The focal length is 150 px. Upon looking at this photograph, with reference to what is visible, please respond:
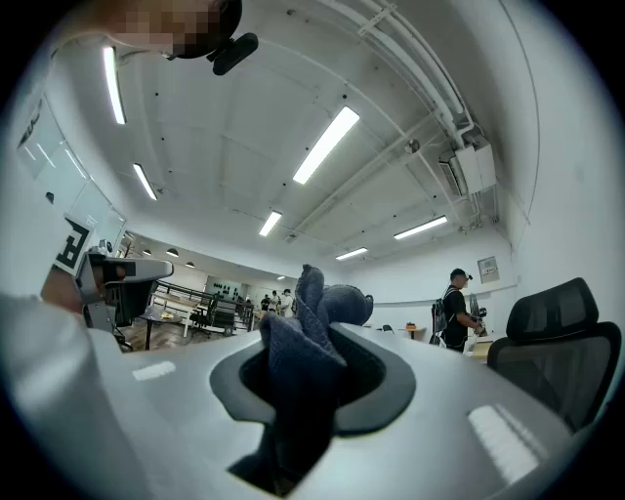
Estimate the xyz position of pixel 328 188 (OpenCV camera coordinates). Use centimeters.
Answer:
(36.4, -131.5, 303.1)

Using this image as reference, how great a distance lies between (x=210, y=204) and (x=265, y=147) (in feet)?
9.133

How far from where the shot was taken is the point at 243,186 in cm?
323.9

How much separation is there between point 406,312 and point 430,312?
71.0cm

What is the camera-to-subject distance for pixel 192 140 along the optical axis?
6.734ft

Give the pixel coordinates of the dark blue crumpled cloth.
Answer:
(298, 391)

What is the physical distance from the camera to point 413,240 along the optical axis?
12.467 ft

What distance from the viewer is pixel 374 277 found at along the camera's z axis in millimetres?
4953

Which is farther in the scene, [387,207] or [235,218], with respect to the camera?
[235,218]

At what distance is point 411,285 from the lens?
12.285ft

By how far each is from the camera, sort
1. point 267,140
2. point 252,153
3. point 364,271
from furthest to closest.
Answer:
point 364,271 > point 252,153 > point 267,140

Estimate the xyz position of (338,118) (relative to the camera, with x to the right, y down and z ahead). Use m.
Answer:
(0.262, -1.293, 1.154)

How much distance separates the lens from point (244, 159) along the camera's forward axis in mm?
2580

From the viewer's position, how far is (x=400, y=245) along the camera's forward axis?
4.187m

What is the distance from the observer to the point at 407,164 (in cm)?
208.6

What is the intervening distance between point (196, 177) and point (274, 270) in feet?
11.765

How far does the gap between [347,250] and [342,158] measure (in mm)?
3482

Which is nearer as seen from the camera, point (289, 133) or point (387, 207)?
point (289, 133)
